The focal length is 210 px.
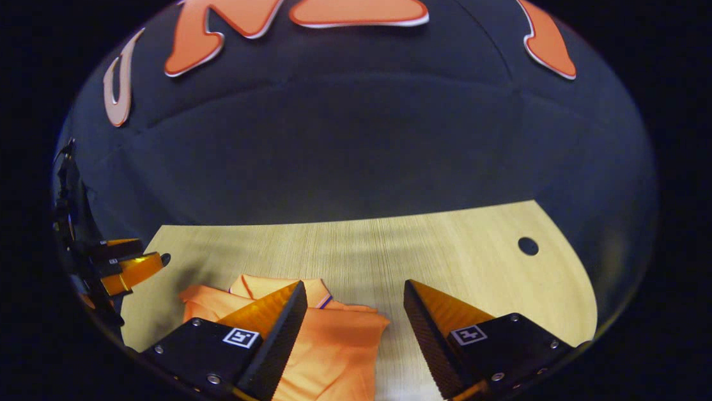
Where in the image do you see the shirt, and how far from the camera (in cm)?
[336, 348], 18.5 cm

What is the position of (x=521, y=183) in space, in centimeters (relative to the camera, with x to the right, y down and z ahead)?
(33.0, -3.9, 31.0)

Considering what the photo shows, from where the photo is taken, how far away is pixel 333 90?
20.9cm

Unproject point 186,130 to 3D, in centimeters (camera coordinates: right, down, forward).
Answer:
(-27.4, -13.0, 22.8)

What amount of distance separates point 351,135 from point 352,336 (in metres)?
0.291

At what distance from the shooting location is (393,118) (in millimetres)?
236

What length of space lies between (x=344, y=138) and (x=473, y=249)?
29.1cm

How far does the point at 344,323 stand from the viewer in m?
0.219

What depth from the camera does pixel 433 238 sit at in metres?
0.339

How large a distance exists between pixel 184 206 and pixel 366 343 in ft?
1.609

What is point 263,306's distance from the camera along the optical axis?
0.100 metres

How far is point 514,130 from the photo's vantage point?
8.95 inches

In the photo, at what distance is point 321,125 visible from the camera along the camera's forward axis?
245 mm

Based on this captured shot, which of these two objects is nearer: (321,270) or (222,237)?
(321,270)

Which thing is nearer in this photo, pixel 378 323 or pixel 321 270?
pixel 378 323

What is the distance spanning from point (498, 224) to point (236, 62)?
53.2 cm

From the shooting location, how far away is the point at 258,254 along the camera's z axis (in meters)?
0.336

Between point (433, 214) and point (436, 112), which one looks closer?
point (436, 112)
